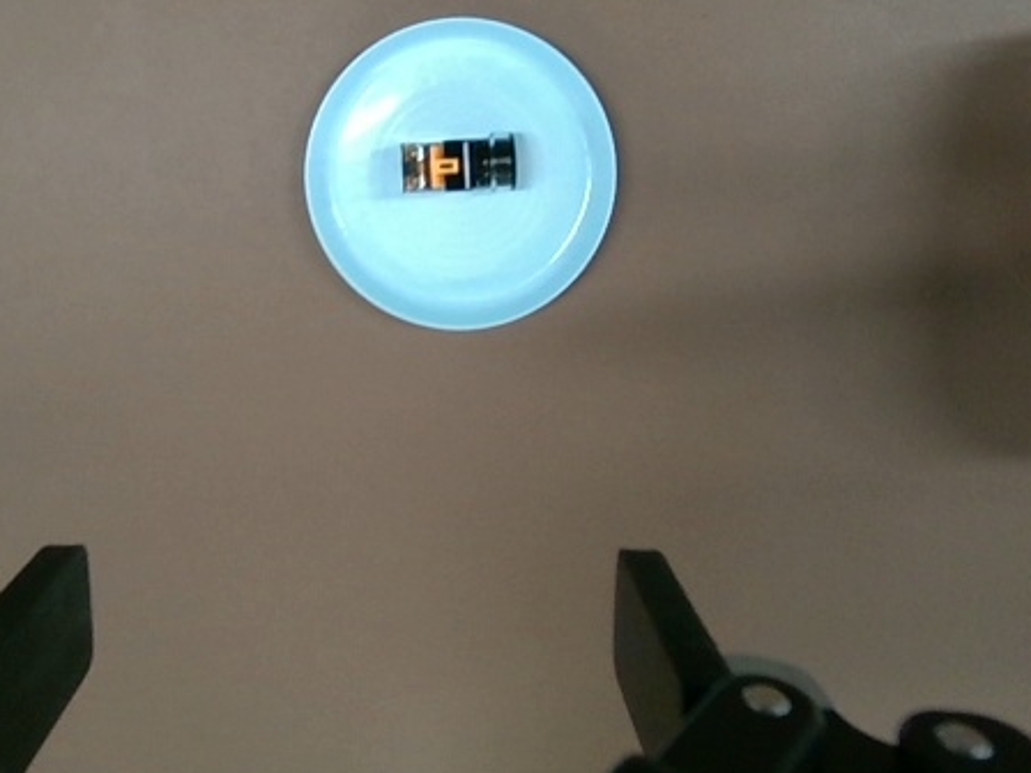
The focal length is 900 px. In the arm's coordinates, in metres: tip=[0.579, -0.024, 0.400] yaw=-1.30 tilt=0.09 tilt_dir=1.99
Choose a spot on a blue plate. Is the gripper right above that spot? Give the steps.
Blue plate: at (472, 261)
Where the gripper would land: (453, 295)
Error right in the image ≈ 0.012 m
Error up in the image ≈ 0.022 m
Image right, in the arm's axes = (cos(yaw), sin(yaw)) = (cos(-1.30), sin(-1.30)) = (0.267, -0.964)
Image up, in the arm's axes = (-sin(yaw), cos(yaw)) = (0.964, 0.267)
Move = error right · image right + error up · image up = 0.012 · (0.267, -0.964) + 0.022 · (0.964, 0.267) = (0.024, -0.006) m
New position = tip + move = (0.579, -0.024) + (0.024, -0.006) = (0.603, -0.030) m
Length of the move = √(0.024² + (-0.006)²) = 0.025 m
Lined up (within 0.02 m)? 0.025 ≥ 0.02, so no
